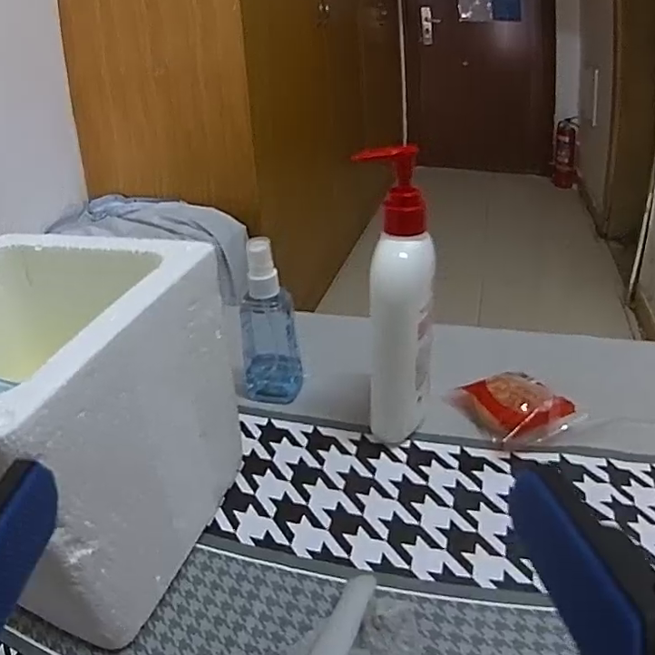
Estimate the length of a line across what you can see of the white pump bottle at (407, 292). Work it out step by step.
Actual size ≈ 4.0 cm
Edges: (369, 295), (433, 291)
Size in the image = √((433 - 369)² + (295 - 291)²) = 64 px
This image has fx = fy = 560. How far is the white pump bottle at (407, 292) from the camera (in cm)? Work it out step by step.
Distance = focal length · actual size / size in the image = 560 · 4.0 / 64 = 35.0 cm
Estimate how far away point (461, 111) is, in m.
3.474
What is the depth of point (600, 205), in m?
2.547
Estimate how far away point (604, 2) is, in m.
2.178
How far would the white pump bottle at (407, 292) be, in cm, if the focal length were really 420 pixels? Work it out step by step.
Distance = focal length · actual size / size in the image = 420 · 4.0 / 64 = 26.2 cm
